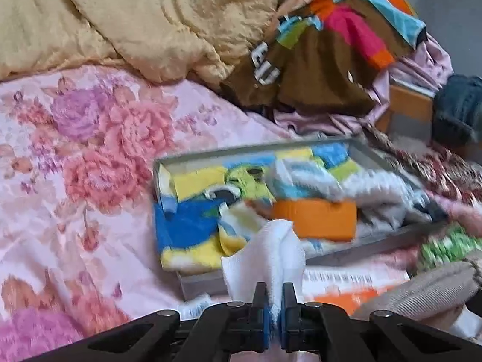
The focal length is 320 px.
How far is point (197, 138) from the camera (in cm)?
55.4
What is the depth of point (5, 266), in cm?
22.6
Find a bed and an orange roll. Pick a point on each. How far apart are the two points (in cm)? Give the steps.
Bed: at (36, 193), depth ≈ 35.3 cm
Orange roll: at (316, 219), depth ≈ 32.7 cm
Gap in the image plane ≈ 37.6 cm
Depth gap = 35.3 − 32.7 = 2.6 cm
Distance = √(gap in the image plane² + depth gap²) = √(37.6² + 2.6²) = 37.7 cm
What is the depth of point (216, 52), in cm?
61.7
